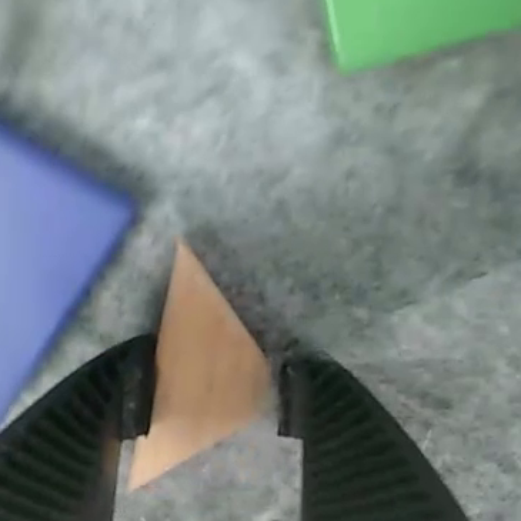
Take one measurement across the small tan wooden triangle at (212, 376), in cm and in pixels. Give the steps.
Actual size ≈ 2.1 cm
Endpoints: (155, 364), (270, 388)
Apparent size = √((270 - 155)² + (388 - 364)²) = 117 px
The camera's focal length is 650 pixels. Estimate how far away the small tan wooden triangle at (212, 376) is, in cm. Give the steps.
Depth = focal length · actual size / apparent size = 650 · 2.1 / 117 = 11.7 cm
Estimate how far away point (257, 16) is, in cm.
9.7
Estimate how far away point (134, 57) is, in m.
0.099
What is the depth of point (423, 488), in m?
0.087
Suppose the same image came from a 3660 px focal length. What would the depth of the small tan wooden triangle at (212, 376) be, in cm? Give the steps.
Depth = focal length · actual size / apparent size = 3660 · 2.1 / 117 = 65.7 cm
